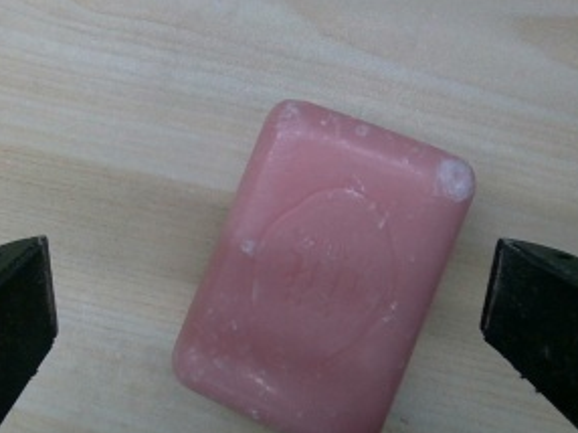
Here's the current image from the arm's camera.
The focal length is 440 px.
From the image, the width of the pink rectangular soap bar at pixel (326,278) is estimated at 5.1 cm.
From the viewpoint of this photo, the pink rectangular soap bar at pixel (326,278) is 10.2 cm away.
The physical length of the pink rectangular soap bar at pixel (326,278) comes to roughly 7.6 cm.
